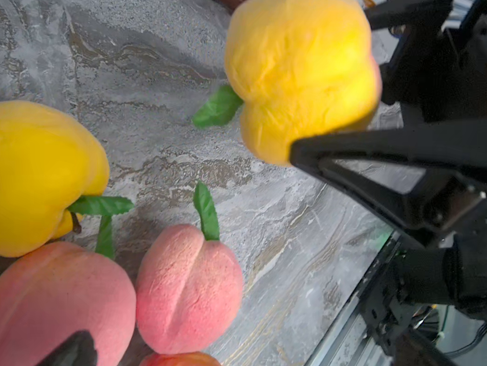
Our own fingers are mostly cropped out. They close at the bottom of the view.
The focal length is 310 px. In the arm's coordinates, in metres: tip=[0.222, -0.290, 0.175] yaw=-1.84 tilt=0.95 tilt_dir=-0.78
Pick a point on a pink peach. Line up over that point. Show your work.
Pink peach: at (43, 309)
Where the gripper would land: (139, 316)
Error right in the picture ≈ -0.050 m
Error up in the picture ≈ 0.007 m
Picture right, in the arm's axes = (cos(yaw), sin(yaw)) = (cos(-1.84), sin(-1.84)) = (-0.266, -0.964)
Picture up, in the arm's axes = (-sin(yaw), cos(yaw)) = (0.964, -0.266)
Move = error right × picture right + error up × picture up = -0.050 × (-0.266, -0.964) + 0.007 × (0.964, -0.266) = (0.020, 0.046) m
New position = tip + move = (0.222, -0.290) + (0.020, 0.046) = (0.242, -0.244) m
Distance to move = √(0.020² + 0.046²) = 0.050 m
Lined up to begin with (within 0.02 m)? 0.050 ≥ 0.02, so no
